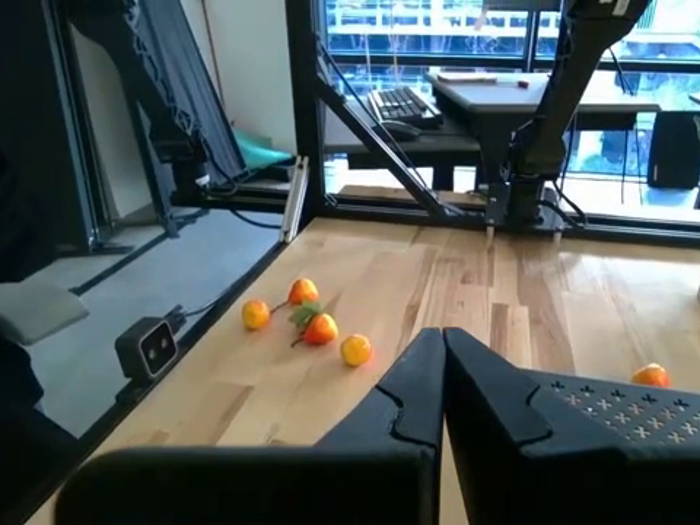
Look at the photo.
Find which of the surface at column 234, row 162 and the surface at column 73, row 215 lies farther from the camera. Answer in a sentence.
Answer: Of the surface at column 234, row 162 and the surface at column 73, row 215, the one with the larger depth is the surface at column 234, row 162.
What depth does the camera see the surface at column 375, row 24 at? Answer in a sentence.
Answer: The depth at the surface at column 375, row 24 is 3.50 m.
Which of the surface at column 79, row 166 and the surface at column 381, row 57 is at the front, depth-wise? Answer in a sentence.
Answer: Between the surface at column 79, row 166 and the surface at column 381, row 57, the one more in the foreground is the surface at column 79, row 166.
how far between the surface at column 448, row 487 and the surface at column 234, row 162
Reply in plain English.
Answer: Straight-line distance, the surface at column 448, row 487 to the surface at column 234, row 162: 3.41 m.
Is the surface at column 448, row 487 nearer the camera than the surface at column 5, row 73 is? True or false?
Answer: True
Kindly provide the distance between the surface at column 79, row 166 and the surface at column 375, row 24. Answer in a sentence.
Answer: A straight line from the surface at column 79, row 166 to the surface at column 375, row 24 would be 2.24 m long.
